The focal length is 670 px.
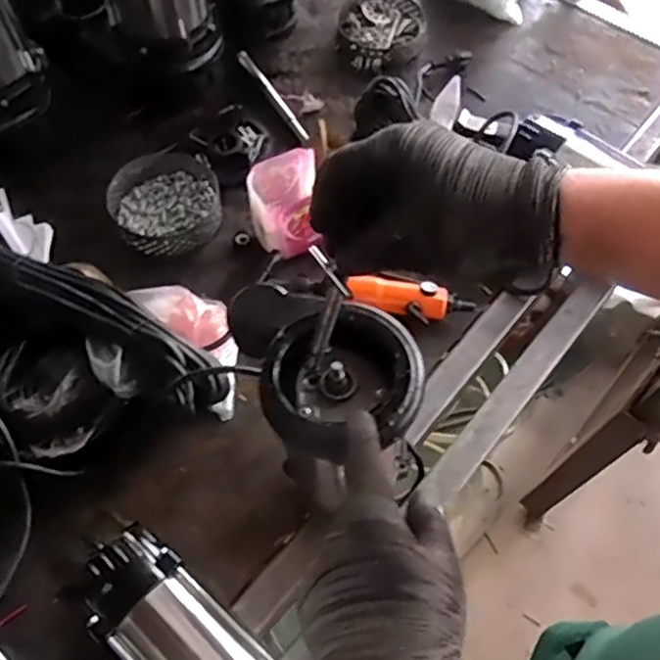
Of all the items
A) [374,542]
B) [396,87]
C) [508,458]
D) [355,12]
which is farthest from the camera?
[508,458]

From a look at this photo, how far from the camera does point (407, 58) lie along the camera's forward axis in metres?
0.996

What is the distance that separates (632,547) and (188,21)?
1.340 metres

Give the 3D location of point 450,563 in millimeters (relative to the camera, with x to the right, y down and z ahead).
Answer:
(68, 131, 377)

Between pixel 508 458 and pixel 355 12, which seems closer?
pixel 355 12

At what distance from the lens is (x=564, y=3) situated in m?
1.079

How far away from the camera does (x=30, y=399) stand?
674 millimetres

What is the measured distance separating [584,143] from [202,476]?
0.593 m

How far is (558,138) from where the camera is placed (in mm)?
807

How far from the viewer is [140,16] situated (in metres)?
0.855

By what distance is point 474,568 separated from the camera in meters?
1.377

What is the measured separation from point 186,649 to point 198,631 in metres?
0.017

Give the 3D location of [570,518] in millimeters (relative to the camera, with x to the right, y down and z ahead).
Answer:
(527, 413, 1466)

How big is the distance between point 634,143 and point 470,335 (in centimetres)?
40.7

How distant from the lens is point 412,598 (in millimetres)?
357

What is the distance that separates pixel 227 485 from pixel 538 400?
1096 millimetres

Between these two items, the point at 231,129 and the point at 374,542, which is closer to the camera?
the point at 374,542

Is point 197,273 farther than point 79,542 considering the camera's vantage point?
Yes

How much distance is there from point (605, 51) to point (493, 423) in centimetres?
66.0

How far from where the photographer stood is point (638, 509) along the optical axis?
1455 mm

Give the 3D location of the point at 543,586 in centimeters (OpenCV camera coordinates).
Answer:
(44.9, 53.8, 140.6)

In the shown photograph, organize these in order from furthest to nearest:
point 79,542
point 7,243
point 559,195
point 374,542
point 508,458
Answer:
1. point 508,458
2. point 7,243
3. point 79,542
4. point 374,542
5. point 559,195

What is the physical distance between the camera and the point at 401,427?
465 millimetres
